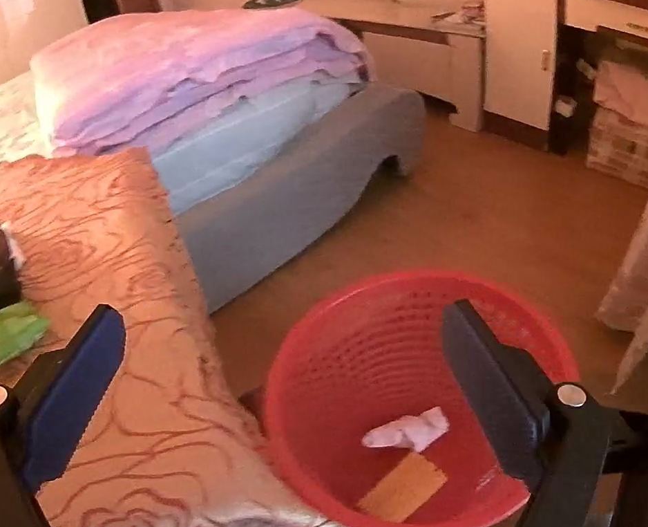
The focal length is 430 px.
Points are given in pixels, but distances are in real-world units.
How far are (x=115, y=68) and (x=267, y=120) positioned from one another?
15.75 inches

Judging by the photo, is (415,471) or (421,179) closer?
(415,471)

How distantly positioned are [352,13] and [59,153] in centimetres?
160.1

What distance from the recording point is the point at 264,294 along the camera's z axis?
1.097m

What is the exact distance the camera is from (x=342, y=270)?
1.129 m

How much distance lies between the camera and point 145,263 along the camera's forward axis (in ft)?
0.998

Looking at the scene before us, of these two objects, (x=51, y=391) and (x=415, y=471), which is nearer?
(x=51, y=391)

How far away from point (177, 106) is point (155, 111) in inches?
2.13

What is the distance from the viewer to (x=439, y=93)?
157.6 centimetres

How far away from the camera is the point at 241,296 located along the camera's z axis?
1097 millimetres

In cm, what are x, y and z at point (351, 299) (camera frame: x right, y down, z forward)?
(2.1, 2.7, 32.6)

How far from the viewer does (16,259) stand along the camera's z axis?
30.8cm

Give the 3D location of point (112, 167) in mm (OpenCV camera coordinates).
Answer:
(-240, -104, 434)

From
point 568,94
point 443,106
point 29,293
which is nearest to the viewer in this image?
point 29,293

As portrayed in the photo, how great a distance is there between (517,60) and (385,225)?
76.3 centimetres

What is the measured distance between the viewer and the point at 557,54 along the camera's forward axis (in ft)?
3.755

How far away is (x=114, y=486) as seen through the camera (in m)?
0.178
